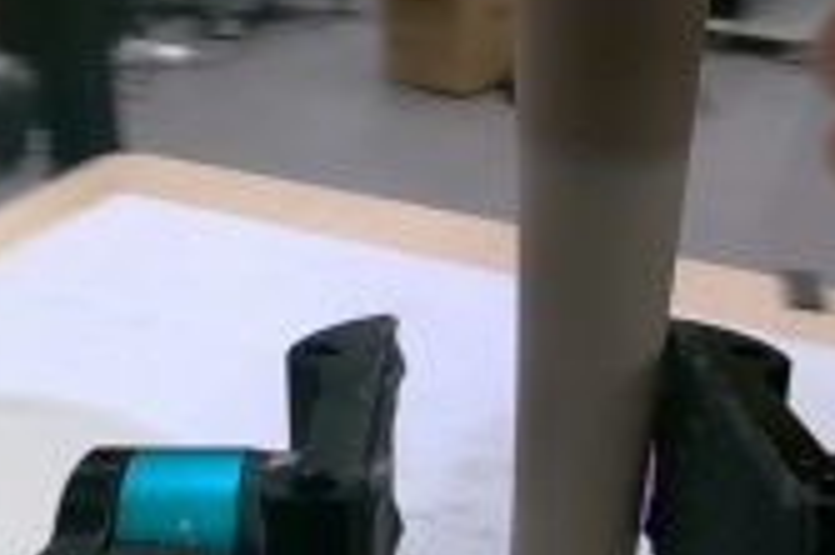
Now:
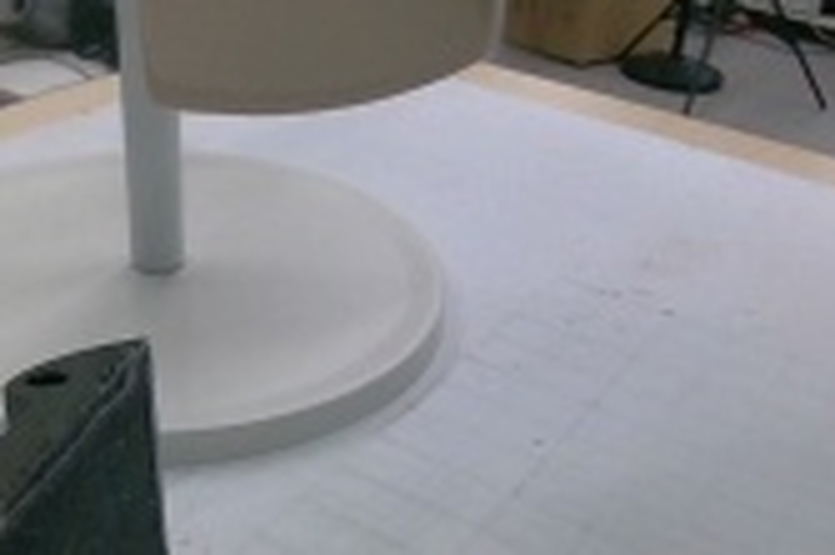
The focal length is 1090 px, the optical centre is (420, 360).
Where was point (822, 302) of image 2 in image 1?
hidden
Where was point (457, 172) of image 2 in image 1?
[259, 359]
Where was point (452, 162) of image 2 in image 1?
[254, 346]
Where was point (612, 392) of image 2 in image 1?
out of view
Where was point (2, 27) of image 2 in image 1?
out of view
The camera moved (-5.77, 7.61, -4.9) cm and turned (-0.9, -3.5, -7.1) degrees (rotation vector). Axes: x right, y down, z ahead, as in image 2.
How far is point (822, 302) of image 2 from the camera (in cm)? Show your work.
In image 1: hidden, so can't triangulate
Estimated depth: about 44.8 cm
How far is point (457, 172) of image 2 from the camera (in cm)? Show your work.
In image 1: (259, 359)
Lens distortion: small
Without the rotation = (259, 359) rotated by (0.9, 3.5, 7.1) degrees = (329, 326)
Disparity in y = 326 - 172 = 154 px
Pixels from centre = 326 - 360 = -34 px
Depth = (focal length * move down - pixels from centre * move ahead) / disparity = (1090 * 7.61 - (-34) * (-4.9)) / 154 = (8294.9 - 166.6) / 154 = 8128.3 / 154 = 52.8 cm
